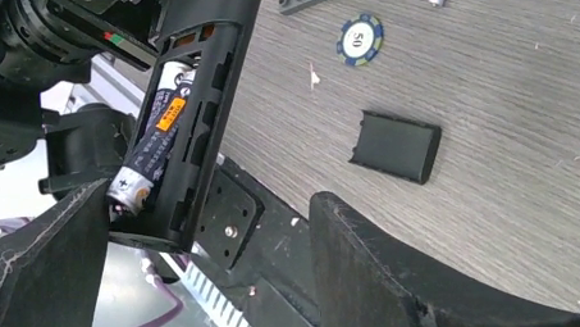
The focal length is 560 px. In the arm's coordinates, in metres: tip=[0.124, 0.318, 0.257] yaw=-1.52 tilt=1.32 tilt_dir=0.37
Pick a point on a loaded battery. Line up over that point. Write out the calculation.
Loaded battery: at (141, 172)
Going straight down, the gripper lands at: (206, 201)
Offset right in the picture ~ -0.006 m
Offset up in the picture ~ 0.006 m
Picture right, in the arm's axes = (cos(yaw), sin(yaw)) = (cos(-1.52), sin(-1.52)) = (0.051, -0.999)
Picture up, in the arm's axes = (-sin(yaw), cos(yaw)) = (0.999, 0.051)
Move = offset right * picture right + offset up * picture up = -0.006 * (0.051, -0.999) + 0.006 * (0.999, 0.051) = (0.006, 0.006) m
Target = tip + move = (0.124, 0.318) + (0.006, 0.006) = (0.130, 0.324) m
Distance to move = sqrt(0.006**2 + 0.006**2) = 0.008 m
Lined up before moving (within 0.02 m)? 0.008 < 0.02, so yes
